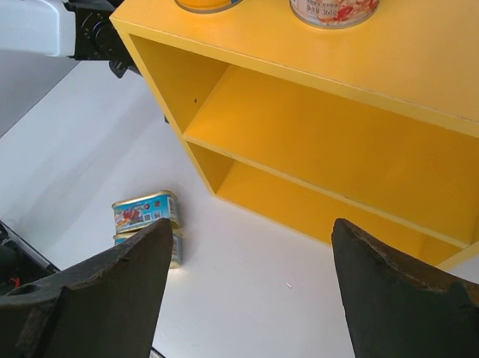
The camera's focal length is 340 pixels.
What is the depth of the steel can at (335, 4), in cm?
22.7
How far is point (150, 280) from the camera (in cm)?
11.7
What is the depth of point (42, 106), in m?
0.712
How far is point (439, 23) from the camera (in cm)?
22.0
